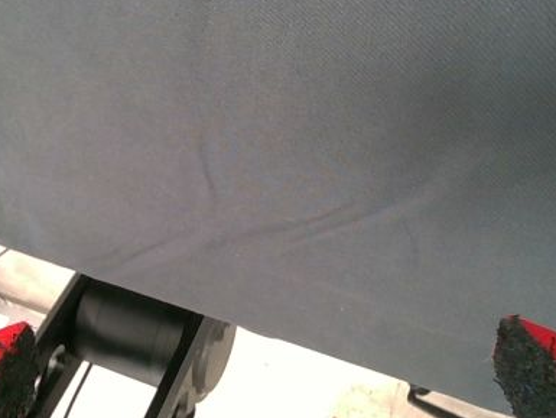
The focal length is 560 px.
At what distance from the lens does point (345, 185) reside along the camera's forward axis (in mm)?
203

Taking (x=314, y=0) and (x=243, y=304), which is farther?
(x=243, y=304)

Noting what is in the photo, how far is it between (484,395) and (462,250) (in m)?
0.08

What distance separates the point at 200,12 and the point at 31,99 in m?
0.09

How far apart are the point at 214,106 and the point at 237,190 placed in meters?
0.04

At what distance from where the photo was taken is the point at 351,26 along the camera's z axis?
165 millimetres

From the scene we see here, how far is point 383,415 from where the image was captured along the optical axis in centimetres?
188.1

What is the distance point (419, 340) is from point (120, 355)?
435 millimetres

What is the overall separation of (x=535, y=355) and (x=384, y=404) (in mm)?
1870

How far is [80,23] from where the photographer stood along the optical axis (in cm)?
19.1

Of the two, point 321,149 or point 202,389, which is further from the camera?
point 202,389

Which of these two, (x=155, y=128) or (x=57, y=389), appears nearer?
(x=155, y=128)

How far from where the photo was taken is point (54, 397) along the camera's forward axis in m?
0.59

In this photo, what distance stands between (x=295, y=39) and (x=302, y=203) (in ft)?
0.21

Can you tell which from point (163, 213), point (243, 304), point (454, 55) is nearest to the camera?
point (454, 55)

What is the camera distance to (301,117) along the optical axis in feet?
0.62

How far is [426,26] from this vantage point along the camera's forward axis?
0.16 m

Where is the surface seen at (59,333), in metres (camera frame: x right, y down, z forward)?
(-0.238, 0.136, 0.588)

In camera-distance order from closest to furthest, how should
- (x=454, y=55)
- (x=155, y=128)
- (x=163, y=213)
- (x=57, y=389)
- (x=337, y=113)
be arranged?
(x=454, y=55), (x=337, y=113), (x=155, y=128), (x=163, y=213), (x=57, y=389)

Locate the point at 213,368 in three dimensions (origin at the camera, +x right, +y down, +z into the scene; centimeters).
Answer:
(-7.5, 18.2, 63.4)

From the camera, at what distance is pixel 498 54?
0.16 metres

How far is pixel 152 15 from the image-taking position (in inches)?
7.13

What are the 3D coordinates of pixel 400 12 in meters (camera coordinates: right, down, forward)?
(0.034, -0.055, 0.159)
